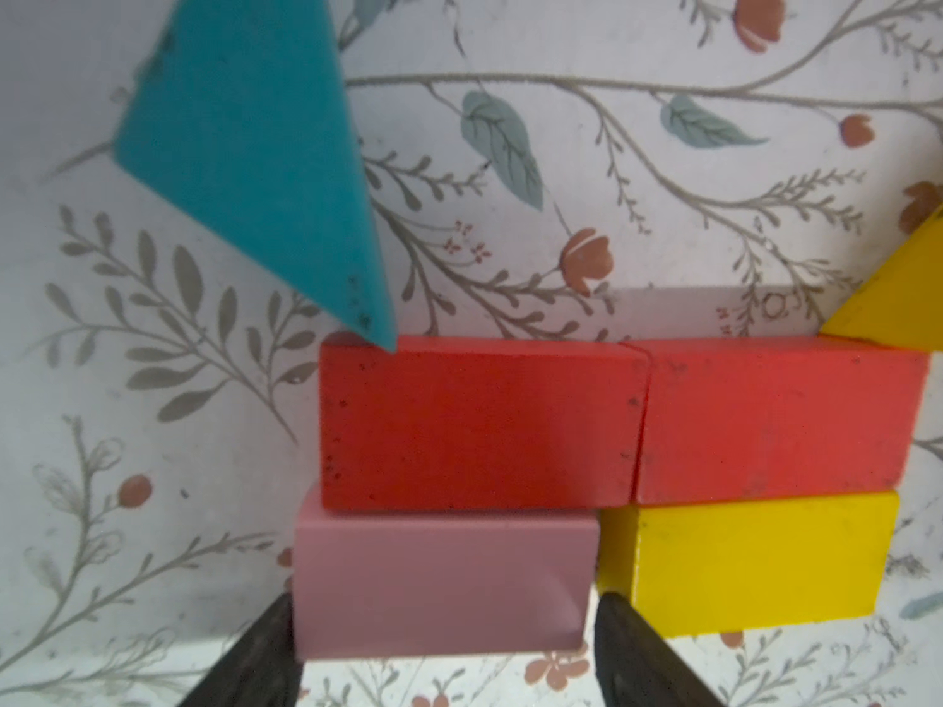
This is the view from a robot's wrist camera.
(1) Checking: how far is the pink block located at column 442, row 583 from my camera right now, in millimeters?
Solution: I'd estimate 82 mm.
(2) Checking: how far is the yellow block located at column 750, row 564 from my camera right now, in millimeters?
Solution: I'd estimate 94 mm.
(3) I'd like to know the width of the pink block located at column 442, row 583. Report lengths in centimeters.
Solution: About 2.8 cm, judging by the image.
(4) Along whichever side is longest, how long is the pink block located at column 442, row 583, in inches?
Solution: It measures roughly 2.3 in.
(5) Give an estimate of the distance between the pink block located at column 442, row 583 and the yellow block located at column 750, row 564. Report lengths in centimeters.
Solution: Roughly 6.9 cm in a straight line.
